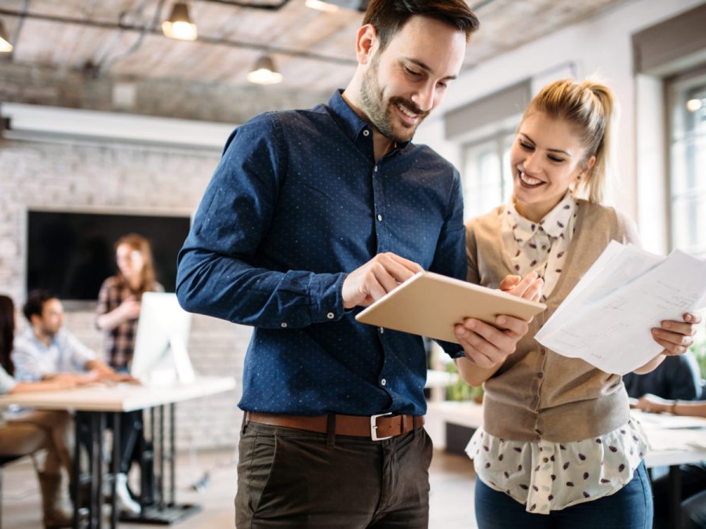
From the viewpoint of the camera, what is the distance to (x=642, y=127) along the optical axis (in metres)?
4.83

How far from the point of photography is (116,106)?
6.77m

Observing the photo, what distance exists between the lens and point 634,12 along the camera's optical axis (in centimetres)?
483

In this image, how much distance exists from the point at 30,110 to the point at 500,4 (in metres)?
3.80

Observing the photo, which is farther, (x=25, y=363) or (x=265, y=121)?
(x=25, y=363)

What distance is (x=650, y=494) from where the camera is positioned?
1.58 m

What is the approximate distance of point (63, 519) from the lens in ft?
13.8

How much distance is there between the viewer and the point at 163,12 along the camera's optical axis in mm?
5226

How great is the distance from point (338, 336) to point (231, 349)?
19.1ft

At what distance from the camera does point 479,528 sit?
1.67 m

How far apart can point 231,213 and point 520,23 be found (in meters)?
4.63

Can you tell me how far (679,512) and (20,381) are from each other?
382 centimetres

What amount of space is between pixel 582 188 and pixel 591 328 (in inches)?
20.2

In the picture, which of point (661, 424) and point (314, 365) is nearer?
point (314, 365)

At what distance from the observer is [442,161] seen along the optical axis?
1524 millimetres

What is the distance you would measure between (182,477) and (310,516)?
190 inches

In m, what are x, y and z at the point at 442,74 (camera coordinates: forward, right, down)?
(1.32, 0.16, -0.33)

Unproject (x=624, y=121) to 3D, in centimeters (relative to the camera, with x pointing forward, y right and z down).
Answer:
(494, 176, -93)

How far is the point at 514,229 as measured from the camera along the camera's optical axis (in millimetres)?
1711

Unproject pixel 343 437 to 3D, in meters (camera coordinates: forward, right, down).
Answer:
(1.23, -0.02, 0.28)

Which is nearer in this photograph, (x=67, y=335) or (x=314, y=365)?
(x=314, y=365)

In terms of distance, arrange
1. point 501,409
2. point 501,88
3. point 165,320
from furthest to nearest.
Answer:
1. point 501,88
2. point 165,320
3. point 501,409

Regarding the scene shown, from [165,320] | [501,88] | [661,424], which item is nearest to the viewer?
[661,424]
